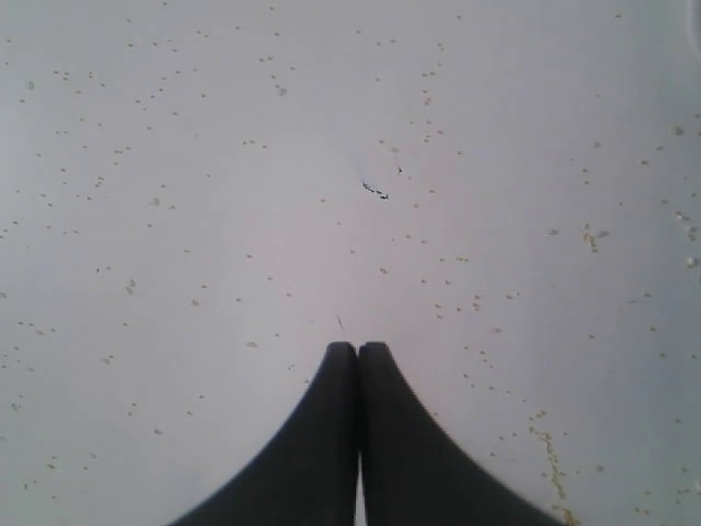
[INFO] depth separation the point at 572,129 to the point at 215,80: 4 cm
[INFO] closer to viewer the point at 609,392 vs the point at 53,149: The point at 609,392
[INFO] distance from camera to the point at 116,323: 31 cm
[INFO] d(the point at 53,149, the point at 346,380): 30 cm
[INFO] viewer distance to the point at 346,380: 10 cm
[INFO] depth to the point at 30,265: 32 cm
